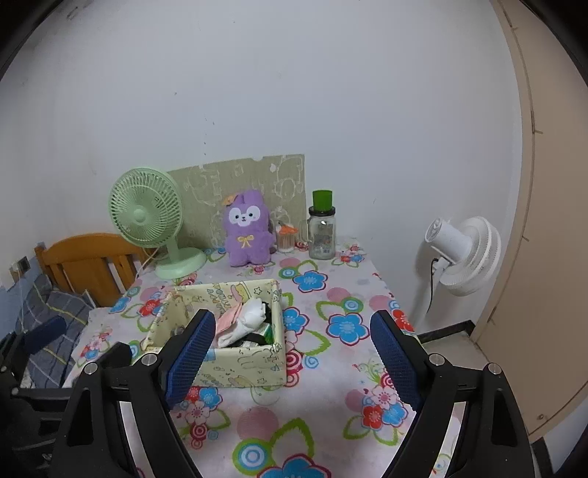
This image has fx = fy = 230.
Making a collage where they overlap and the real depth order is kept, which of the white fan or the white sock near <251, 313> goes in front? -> the white sock
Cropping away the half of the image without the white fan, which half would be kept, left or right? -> right
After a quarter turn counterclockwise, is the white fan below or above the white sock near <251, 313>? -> above
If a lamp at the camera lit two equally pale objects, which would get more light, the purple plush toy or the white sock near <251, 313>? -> the white sock
